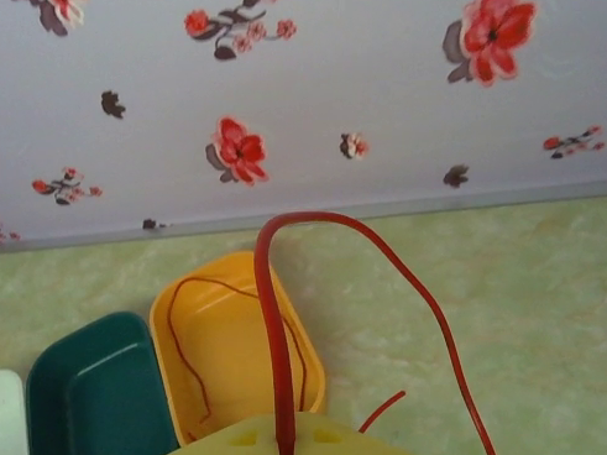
How far away does point [101, 8] sit from the point where this was shot? -> approx. 52.3 cm
what is distance between point [482, 88] and point [101, 8] -> approx. 43.3 cm
Give me the range from the camera to point [309, 424]. -> approx. 8.3 cm
If I'm looking through this camera, how far away is point [482, 88]? -> approx. 56.2 cm
Looking at this photo, would you say point [319, 182] is nearer to the camera than point [246, 11]? Answer yes or no. -> no
How far off is point [346, 259] from whoever took this picture? -> approx. 64.5 cm
What's the camera depth reading for point [407, 135]? -> approx. 61.9 cm
